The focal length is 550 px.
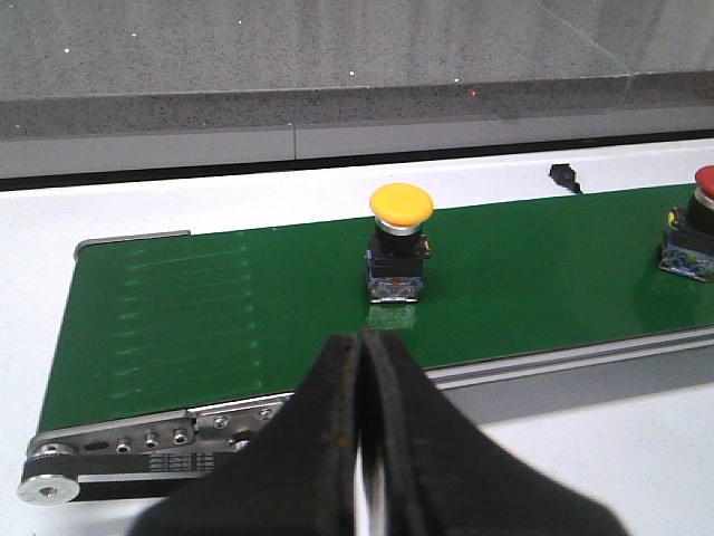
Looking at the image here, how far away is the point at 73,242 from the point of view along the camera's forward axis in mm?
493

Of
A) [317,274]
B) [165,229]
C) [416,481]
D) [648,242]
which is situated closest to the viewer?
[416,481]

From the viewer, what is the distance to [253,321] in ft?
1.135

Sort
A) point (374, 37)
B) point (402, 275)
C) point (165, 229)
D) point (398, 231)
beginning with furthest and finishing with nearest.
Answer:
point (374, 37) → point (165, 229) → point (402, 275) → point (398, 231)

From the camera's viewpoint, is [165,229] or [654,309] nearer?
[654,309]

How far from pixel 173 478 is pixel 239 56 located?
43.8 centimetres

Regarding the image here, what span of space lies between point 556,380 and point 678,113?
46.4 cm

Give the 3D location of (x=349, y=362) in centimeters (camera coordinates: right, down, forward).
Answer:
(-0.2, 2.2, 10.2)

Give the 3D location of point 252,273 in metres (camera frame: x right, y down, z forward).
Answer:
(-0.073, 0.021, 0.378)

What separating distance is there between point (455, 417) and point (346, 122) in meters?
0.518

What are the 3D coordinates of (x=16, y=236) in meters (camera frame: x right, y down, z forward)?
(-0.307, -0.006, 0.496)

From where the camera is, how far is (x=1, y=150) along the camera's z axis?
0.527 meters

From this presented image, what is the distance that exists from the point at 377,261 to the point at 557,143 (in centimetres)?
42.4

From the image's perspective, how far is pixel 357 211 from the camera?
0.548 meters

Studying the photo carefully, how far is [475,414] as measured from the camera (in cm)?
37.0

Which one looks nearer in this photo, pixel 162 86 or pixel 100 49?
pixel 162 86

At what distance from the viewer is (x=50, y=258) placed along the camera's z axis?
1.564 ft

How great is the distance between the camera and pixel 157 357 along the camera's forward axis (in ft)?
1.052

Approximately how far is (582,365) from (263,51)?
453 millimetres

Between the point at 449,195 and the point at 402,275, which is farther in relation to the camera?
the point at 449,195

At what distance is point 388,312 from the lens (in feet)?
1.170

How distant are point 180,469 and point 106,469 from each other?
0.116 ft

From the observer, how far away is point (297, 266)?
1.264ft
